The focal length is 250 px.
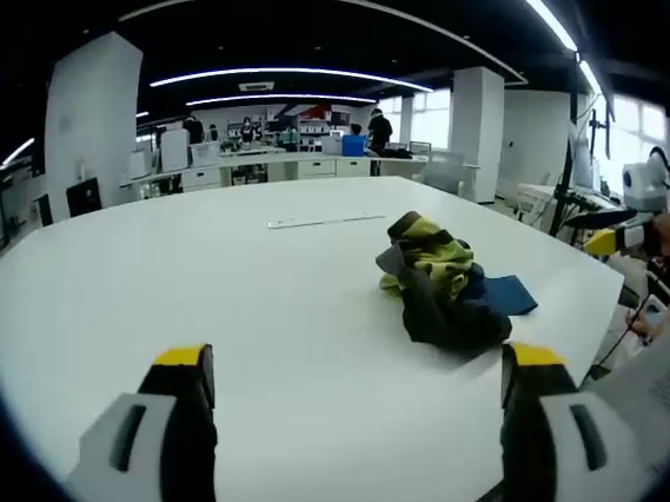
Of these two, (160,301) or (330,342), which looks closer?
(330,342)

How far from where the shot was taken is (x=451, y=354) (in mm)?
224

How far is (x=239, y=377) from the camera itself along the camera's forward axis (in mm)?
201

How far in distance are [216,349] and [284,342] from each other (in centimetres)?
7.7

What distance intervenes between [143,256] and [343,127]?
5359mm

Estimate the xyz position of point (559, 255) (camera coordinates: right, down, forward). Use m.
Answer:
(0.549, 0.016, 0.423)

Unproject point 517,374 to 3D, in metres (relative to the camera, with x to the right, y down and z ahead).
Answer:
(0.069, 0.049, 0.068)

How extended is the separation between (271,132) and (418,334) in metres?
6.14

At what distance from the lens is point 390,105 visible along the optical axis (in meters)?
5.94

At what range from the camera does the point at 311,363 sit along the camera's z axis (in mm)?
224

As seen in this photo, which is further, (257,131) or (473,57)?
(257,131)

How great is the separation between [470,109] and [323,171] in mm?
3173

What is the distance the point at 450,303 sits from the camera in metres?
0.27

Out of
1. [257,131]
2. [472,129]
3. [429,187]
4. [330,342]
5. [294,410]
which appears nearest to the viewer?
[294,410]

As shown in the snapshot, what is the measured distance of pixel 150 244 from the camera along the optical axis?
466 millimetres

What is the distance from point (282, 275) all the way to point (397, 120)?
6.81 m

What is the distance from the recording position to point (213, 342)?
0.24 metres

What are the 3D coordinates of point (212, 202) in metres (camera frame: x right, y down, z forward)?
(-0.437, -0.169, 0.794)

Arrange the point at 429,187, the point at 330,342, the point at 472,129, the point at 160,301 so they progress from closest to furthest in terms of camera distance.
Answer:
the point at 330,342 < the point at 160,301 < the point at 429,187 < the point at 472,129

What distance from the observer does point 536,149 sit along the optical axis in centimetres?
319.4

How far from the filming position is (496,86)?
3.03m

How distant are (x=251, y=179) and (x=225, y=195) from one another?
406.7 centimetres

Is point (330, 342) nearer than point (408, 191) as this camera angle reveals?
Yes
